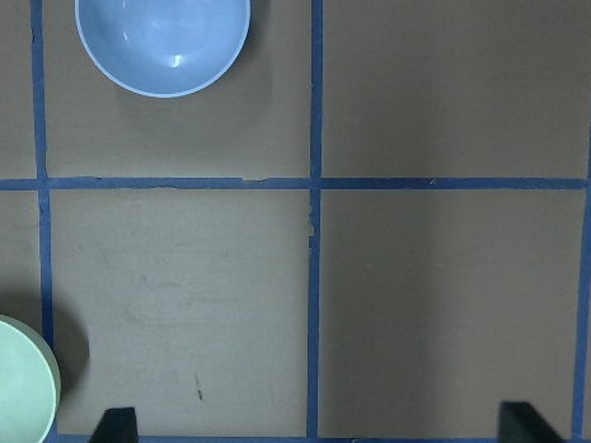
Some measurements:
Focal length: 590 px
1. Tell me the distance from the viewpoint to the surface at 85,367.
About 53.6cm
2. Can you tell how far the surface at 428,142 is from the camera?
About 51.6cm
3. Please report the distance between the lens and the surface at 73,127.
About 50.7cm
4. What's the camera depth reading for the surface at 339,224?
About 52.3cm
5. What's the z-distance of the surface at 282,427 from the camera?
About 54.6cm
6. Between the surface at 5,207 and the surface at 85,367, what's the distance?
About 16.2cm
